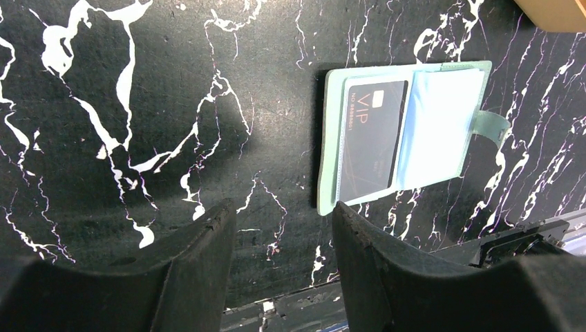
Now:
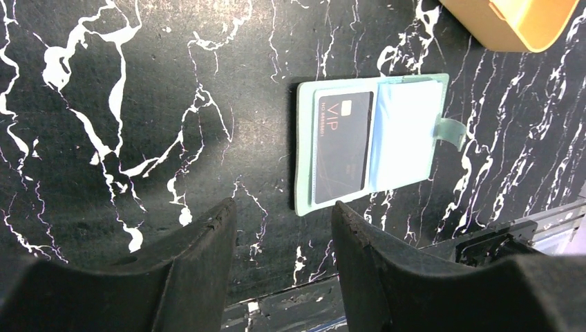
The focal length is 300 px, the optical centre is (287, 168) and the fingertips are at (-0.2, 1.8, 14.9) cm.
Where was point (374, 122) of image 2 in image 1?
[407, 114]
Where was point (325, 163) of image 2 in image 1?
[352, 159]
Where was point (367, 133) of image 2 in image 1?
[398, 126]
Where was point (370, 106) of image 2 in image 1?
[403, 97]
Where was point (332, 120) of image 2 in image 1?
[362, 112]
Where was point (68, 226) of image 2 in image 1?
[75, 224]
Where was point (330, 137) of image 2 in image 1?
[359, 131]
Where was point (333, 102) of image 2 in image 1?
[364, 92]
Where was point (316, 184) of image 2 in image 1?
[341, 181]
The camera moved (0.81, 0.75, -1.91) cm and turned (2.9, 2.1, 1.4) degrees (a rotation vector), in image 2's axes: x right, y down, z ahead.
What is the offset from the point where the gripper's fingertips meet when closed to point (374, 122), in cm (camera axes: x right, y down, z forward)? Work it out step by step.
Match in image 1: (407, 114)
Lens distortion: small
With the camera's turn undone = (407, 114) rotated by (-2.9, -2.1, -1.4) degrees = (392, 127)
Parallax in x = 392 - 374 = 18 px
Pixels from centre = 392 - 287 = 105 px
Depth = (focal length × move right - pixels from centre × move ahead) / parallax = (300 × 0.81 - 105 × (-1.91)) / 18 = (243 - (-200.55)) / 18 = 443.55 / 18 = 24.6 cm
Right of the camera = (x - centre x) × depth / focal length = (374 - 287) × 24.6 / 300 = 7.1 cm
Down from the camera = (y - centre y) × depth / focal length = (122 - 168) × 24.6 / 300 = -3.8 cm
Offset = (right, down, depth) - fingertips = (7.1, -3.8, 24.6) - (-0.2, 1.8, 14.9) = (7.3, -5.6, 9.7) cm
Is that point where the fingertips would close? no
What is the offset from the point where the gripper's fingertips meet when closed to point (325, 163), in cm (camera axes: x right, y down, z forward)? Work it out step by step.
Match in image 1: (352, 159)
Lens distortion: small
With the camera's turn undone = (352, 159) rotated by (-2.9, -2.1, -1.4) degrees = (340, 173)
Parallax in x = 340 - 325 = 15 px
Pixels from centre = 340 - 287 = 53 px
Depth = (focal length × move right - pixels from centre × move ahead) / parallax = (300 × 0.81 - 53 × (-1.91)) / 15 = (243 - (-101.23)) / 15 = 344.23 / 15 = 22.9 cm
Right of the camera = (x - centre x) × depth / focal length = (325 - 287) × 22.9 / 300 = 2.9 cm
Down from the camera = (y - centre y) × depth / focal length = (163 - 168) × 22.9 / 300 = -0.4 cm
Offset = (right, down, depth) - fingertips = (2.9, -0.4, 22.9) - (-0.2, 1.8, 14.9) = (3.1, -2.2, 8.0) cm
Is that point where the fingertips would close? no
